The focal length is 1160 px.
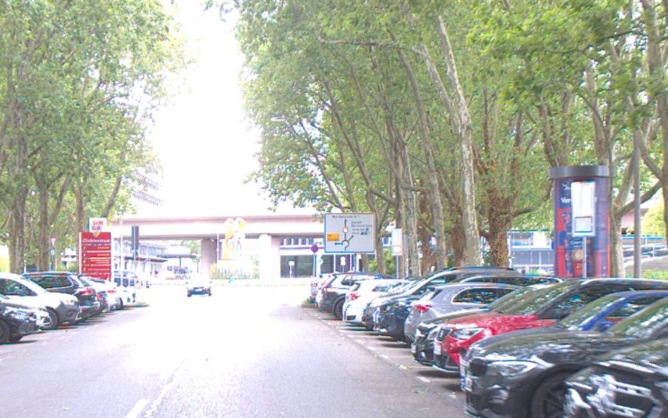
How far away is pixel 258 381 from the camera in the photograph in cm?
1663

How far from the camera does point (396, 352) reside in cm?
2373

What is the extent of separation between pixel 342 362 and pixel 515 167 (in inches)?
1795

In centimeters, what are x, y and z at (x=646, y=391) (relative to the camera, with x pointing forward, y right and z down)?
(652, 173, 97)

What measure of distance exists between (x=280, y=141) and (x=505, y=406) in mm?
58312

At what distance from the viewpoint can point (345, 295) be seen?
40.4 m

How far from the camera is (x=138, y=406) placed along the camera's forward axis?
43.9 feet

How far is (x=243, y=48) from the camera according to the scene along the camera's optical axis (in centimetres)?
5533

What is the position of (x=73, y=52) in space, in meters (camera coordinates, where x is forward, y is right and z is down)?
(46.21, -10.38, -5.92)

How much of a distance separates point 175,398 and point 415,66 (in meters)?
38.4

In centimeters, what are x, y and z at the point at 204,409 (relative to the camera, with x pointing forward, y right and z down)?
(1306, -147, 217)

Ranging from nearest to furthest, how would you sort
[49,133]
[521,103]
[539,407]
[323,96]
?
[539,407] < [521,103] < [49,133] < [323,96]

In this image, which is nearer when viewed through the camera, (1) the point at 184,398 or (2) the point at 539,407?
(2) the point at 539,407

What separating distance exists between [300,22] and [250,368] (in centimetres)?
2403

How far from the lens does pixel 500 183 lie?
64.8m

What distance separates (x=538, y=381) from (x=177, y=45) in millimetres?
53383

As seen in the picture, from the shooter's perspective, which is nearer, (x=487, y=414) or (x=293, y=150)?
(x=487, y=414)

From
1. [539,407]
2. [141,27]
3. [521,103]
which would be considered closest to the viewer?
[539,407]

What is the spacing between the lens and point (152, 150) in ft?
253

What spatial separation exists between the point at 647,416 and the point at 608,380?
56 cm

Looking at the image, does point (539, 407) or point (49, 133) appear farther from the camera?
point (49, 133)

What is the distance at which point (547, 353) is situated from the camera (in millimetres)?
10982

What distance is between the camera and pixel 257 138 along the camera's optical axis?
216 feet
